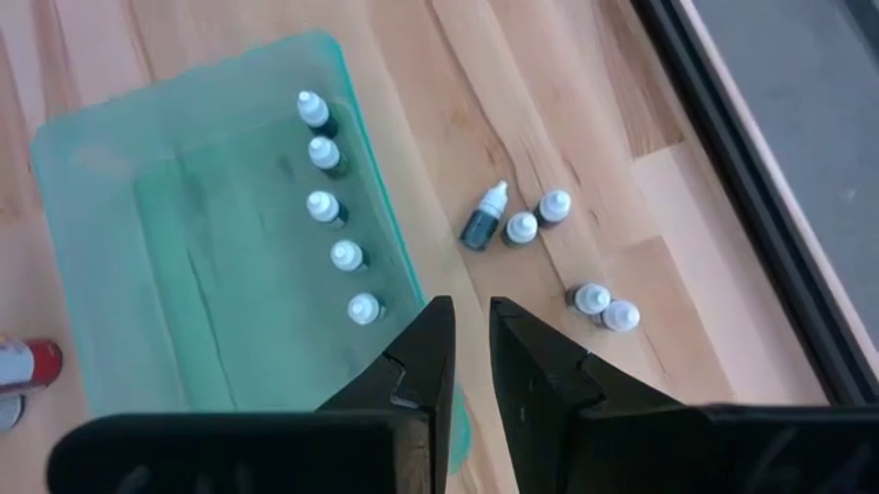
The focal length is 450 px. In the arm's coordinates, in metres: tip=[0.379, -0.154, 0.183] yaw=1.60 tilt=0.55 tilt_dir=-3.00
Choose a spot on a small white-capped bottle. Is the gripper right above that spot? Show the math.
Small white-capped bottle: at (367, 309)
Spot straight below the gripper: (473, 326)
Gap right in the picture ≈ -0.061 m
Gap up in the picture ≈ 0.010 m
Picture right, in the arm's axes = (cos(yaw), sin(yaw)) = (cos(1.60), sin(1.60)) = (-0.029, 1.000)
Picture up, in the arm's axes = (-sin(yaw), cos(yaw)) = (-1.000, -0.029)
Move = gap right × picture right + gap up × picture up = -0.061 × (-0.029, 1.000) + 0.010 × (-1.000, -0.029) = (-0.008, -0.061) m
New position = tip + move = (0.379, -0.154) + (-0.008, -0.061) = (0.371, -0.215) m
Distance to move = √((-0.008)² + (-0.061)²) = 0.062 m
Lined up (within 0.02 m)? 0.062 ≥ 0.02, so no
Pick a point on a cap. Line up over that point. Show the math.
Cap: at (324, 155)
Spot straight below the gripper: (473, 326)
Gap right in the picture ≈ -0.090 m
Gap up in the picture ≈ 0.104 m
Picture right, in the arm's axes = (cos(yaw), sin(yaw)) = (cos(1.60), sin(1.60)) = (-0.029, 1.000)
Picture up, in the arm's axes = (-sin(yaw), cos(yaw)) = (-1.000, -0.029)
Move = gap right × picture right + gap up × picture up = -0.090 × (-0.029, 1.000) + 0.104 × (-1.000, -0.029) = (-0.101, -0.093) m
New position = tip + move = (0.379, -0.154) + (-0.101, -0.093) = (0.278, -0.247) m
Distance to move = √((-0.101)² + (-0.093)²) = 0.137 m
Lined up before moving (within 0.02 m)? 0.137 ≥ 0.02, so no
